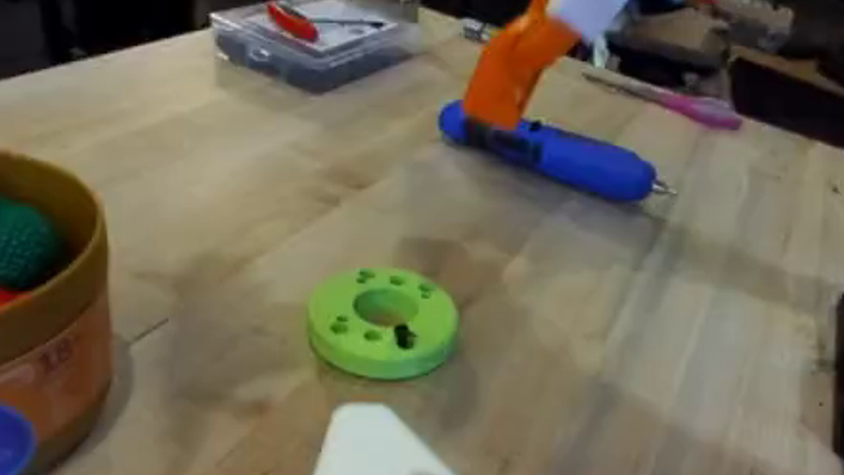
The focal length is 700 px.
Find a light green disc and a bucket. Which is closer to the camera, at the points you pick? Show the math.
Light green disc: pixel (381, 313), depth ≈ 43.6 cm
Bucket: pixel (20, 359), depth ≈ 26.0 cm
Depths: 26.0 < 43.6
Answer: bucket
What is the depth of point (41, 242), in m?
0.31
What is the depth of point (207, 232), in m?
0.47
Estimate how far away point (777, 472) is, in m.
0.41
